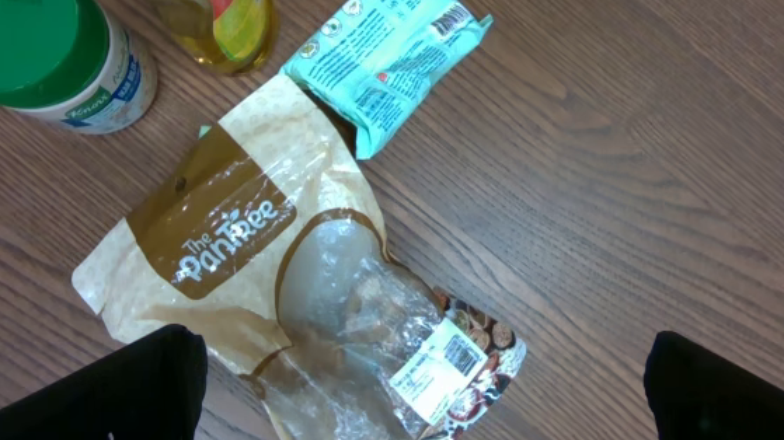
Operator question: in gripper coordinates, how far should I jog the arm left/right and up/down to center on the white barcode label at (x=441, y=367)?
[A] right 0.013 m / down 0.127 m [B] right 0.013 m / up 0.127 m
A
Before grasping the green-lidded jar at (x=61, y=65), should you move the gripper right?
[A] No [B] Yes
A
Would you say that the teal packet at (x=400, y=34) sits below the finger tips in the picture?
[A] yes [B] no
B
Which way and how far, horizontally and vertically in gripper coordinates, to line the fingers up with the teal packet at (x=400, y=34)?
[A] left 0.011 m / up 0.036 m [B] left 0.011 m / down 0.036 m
A
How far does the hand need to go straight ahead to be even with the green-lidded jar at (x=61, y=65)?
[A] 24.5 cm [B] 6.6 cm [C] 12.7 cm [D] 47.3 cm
C
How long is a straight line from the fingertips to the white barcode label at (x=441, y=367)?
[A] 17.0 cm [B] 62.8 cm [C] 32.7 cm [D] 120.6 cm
A
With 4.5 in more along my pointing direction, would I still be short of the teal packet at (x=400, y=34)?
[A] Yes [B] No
A
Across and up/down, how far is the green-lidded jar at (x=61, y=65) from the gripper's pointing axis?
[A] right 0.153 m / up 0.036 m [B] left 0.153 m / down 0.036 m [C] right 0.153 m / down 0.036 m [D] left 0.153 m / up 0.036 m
D
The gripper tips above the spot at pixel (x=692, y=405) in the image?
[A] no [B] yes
B
